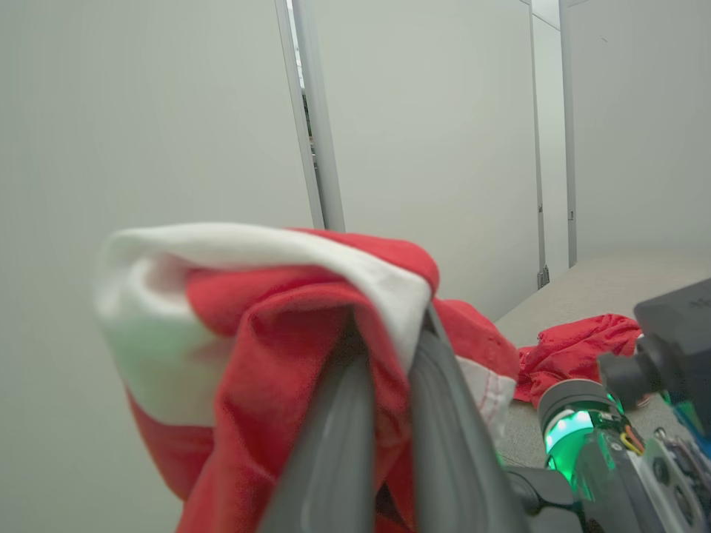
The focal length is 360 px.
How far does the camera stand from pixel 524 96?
121.8 centimetres

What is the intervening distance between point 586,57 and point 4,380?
1504 mm

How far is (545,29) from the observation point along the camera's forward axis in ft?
3.575

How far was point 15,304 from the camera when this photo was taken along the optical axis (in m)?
0.466

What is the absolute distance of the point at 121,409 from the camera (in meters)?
0.551

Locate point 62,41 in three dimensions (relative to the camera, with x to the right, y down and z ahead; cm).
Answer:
(-35.9, -27.7, 46.0)

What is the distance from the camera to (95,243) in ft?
1.675

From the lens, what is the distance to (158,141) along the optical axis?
54.2 cm

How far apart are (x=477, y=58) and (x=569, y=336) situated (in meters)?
0.901

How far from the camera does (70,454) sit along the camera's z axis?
517mm

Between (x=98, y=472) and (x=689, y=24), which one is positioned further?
(x=689, y=24)

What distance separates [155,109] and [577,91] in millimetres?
1197

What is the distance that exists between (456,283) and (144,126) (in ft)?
2.774

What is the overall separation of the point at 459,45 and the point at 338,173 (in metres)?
0.560

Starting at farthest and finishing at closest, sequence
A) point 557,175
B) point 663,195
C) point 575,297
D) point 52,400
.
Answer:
point 557,175, point 663,195, point 575,297, point 52,400

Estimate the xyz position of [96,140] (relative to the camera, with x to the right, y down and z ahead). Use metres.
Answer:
(-0.334, -0.165, 0.497)

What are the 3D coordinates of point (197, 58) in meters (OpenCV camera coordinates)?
(-0.237, -0.314, 0.560)

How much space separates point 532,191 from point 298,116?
103.2 centimetres

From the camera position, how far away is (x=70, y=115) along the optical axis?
0.476 metres

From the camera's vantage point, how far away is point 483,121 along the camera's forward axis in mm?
1062

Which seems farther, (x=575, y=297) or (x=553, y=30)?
(x=553, y=30)

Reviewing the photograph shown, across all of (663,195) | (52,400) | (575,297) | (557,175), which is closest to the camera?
(52,400)
